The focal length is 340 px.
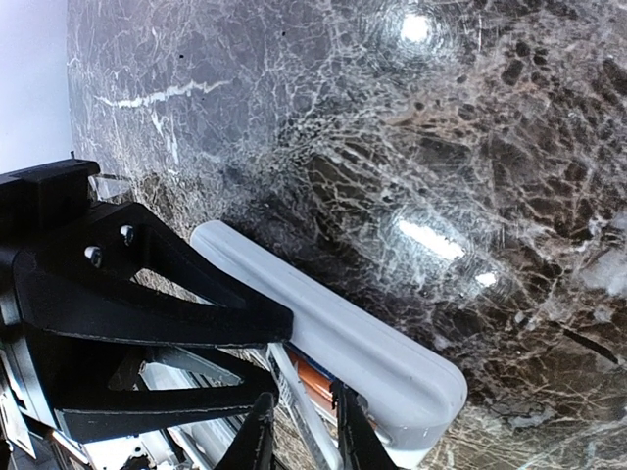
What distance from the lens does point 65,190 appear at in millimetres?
91

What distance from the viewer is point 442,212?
7.8 centimetres

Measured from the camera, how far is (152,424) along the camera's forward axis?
0.09 m

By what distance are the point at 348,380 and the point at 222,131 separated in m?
0.11

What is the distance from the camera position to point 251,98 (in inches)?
4.53

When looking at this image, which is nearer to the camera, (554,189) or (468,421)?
(554,189)

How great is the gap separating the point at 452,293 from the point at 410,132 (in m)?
0.04

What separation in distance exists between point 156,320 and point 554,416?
11.2cm

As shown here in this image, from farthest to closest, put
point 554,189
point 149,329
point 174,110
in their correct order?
point 174,110 → point 149,329 → point 554,189

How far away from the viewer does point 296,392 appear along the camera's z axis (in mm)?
98

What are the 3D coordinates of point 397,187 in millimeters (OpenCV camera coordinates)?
(24, -13, 85)

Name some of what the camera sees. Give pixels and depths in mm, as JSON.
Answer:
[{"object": "orange battery", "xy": [317, 384], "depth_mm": 97}]

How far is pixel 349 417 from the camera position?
76mm

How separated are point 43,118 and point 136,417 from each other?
646mm

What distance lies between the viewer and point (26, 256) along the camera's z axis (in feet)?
0.21

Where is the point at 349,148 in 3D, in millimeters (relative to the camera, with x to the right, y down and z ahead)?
(13, -25, 92)

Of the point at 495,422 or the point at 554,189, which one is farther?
the point at 495,422

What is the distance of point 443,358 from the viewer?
3.40 inches
